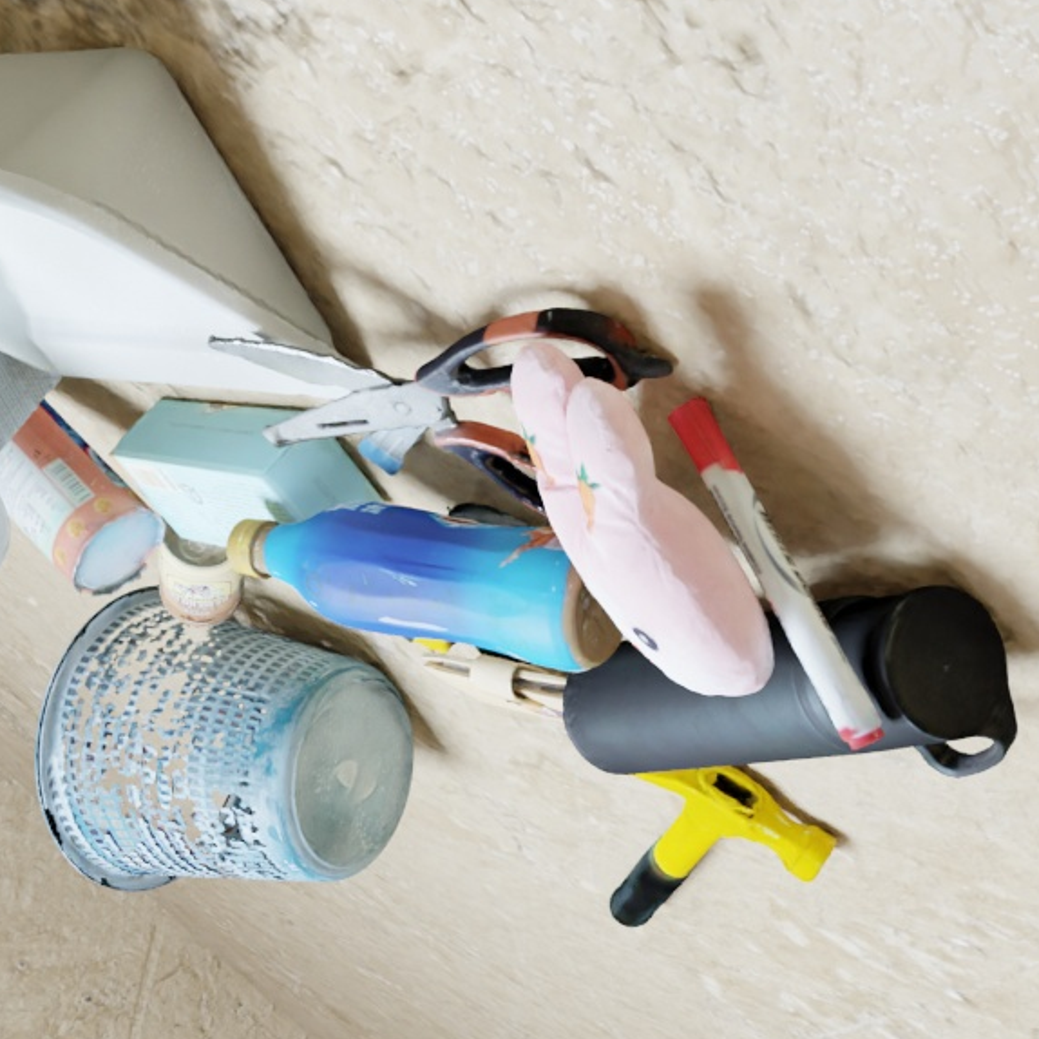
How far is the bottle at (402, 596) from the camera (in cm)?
80.8
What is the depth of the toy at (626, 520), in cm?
64.4
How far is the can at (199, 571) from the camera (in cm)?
109.7
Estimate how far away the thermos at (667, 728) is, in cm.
72.9
